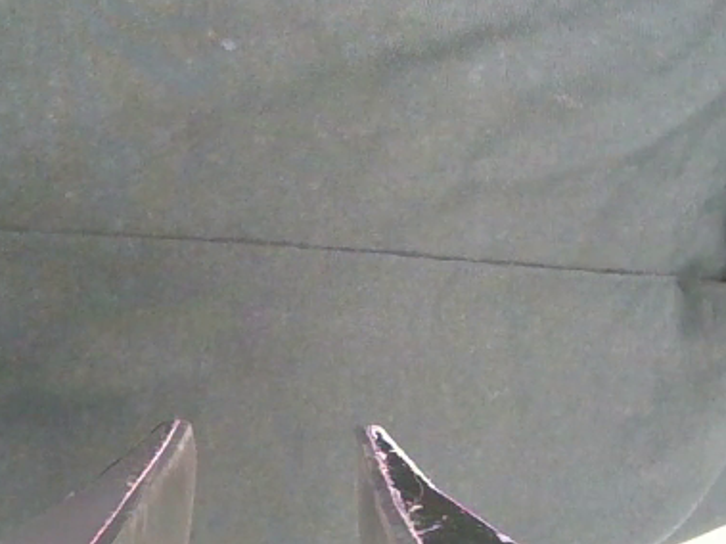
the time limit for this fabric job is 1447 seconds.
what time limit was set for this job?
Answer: 1447 seconds
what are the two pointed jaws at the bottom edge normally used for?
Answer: they're used to grip and pick things up.
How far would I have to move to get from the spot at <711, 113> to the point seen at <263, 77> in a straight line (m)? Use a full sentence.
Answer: In the real scene, the spot at <711, 113> and the point seen at <263, 77> are separated by 0.195m, point to point.
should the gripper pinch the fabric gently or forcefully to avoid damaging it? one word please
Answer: gently
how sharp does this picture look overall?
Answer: a bit soft and grainy
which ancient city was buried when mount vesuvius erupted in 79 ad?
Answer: pompeii was buried by the eruption of mount vesuvius.
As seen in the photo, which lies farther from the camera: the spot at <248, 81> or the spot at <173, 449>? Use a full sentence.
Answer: Of the two, the spot at <248, 81> and the spot at <173, 449>, the farther is the spot at <248, 81>.
